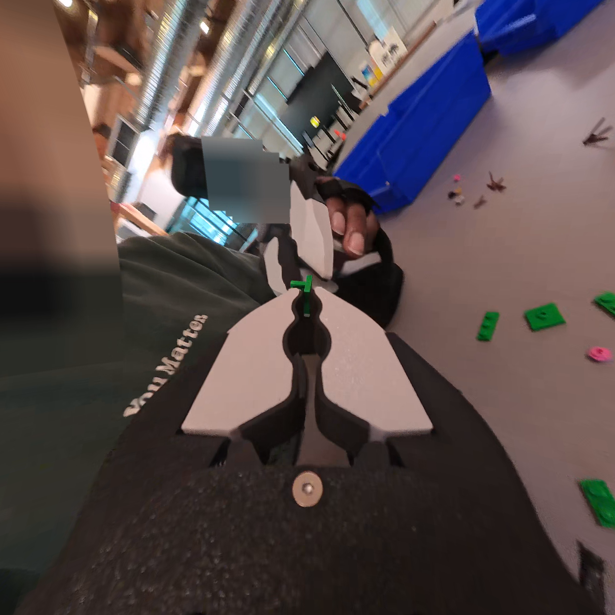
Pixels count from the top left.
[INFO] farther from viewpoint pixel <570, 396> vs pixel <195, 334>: pixel <195, 334>
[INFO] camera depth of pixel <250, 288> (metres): 0.433
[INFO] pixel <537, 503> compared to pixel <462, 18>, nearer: pixel <537, 503>
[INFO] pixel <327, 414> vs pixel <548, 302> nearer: pixel <327, 414>
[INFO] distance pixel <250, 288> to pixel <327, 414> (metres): 0.382
